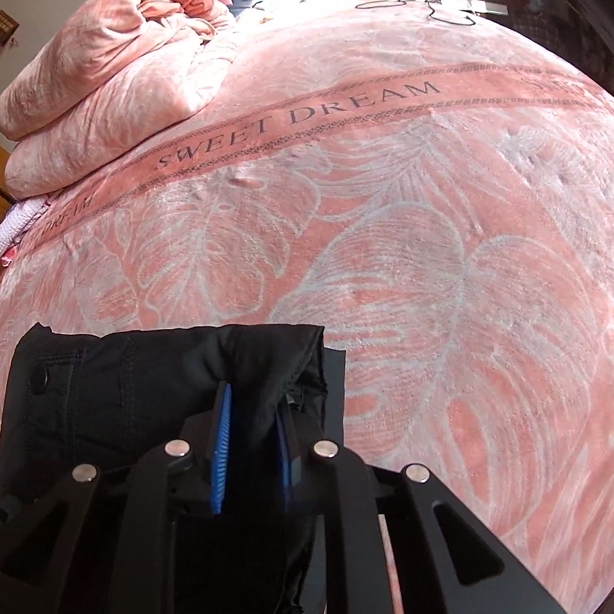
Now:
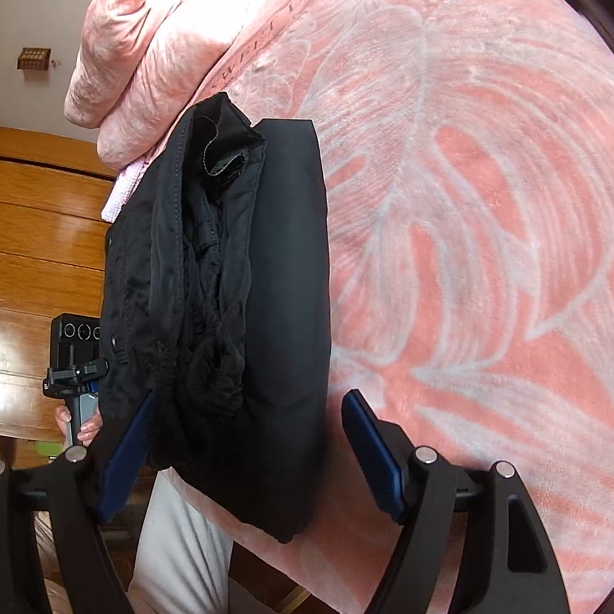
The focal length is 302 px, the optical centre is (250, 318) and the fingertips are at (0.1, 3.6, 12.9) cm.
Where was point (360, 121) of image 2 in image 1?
[378, 353]
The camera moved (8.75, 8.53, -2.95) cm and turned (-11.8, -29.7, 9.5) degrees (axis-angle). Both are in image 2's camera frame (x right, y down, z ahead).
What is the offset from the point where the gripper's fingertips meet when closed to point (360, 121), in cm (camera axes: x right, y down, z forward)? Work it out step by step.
Match in image 1: (378, 353)
Lens distortion: large, but it has little effect on this depth
With the camera's turn undone = (378, 353) rotated by (11.8, 29.7, -9.5) degrees = (648, 240)
Parallax in x = 648 - 360 = 288 px
Pixels from centre = 648 - 250 = 398 px
Depth = (focal length * move right - pixels from centre * move ahead) / parallax = (302 * 8.75 - 398 * (-2.95)) / 288 = (2642.5 - (-1174.1)) / 288 = 3816.6 / 288 = 13.3 cm
Right of the camera ≈ 6.0 cm
Down from the camera ≈ -11.0 cm
Offset = (right, down, depth) - fingertips = (6.0, -11.0, 13.3) - (0.1, 3.6, 12.9) = (5.9, -14.6, 0.4) cm
Would the fingertips close on that exact spot? no
